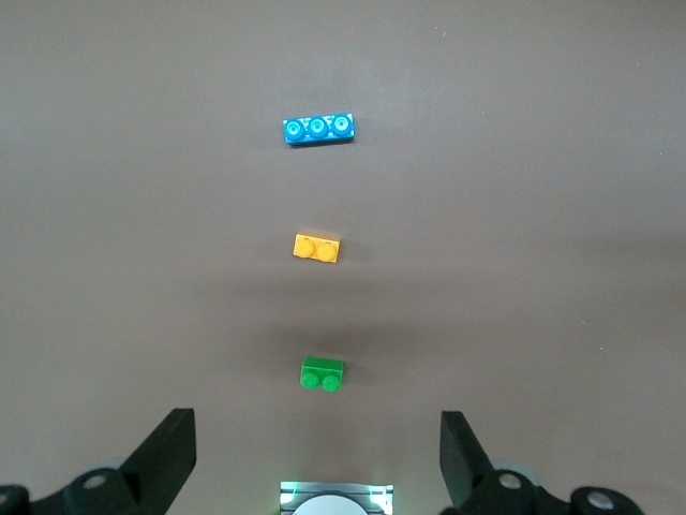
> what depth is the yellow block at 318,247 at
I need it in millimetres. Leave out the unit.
592
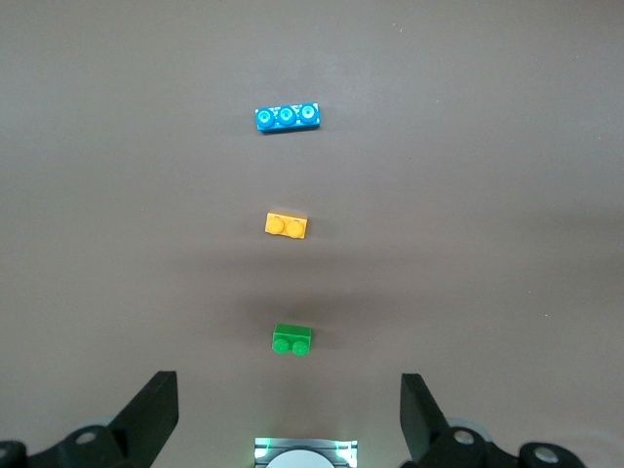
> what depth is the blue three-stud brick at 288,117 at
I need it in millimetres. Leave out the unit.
553
